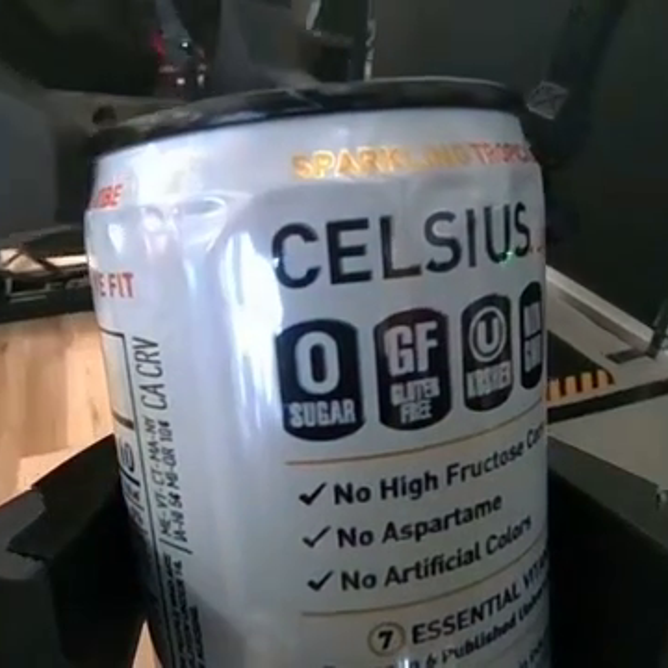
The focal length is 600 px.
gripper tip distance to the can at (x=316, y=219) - 2.4 inches
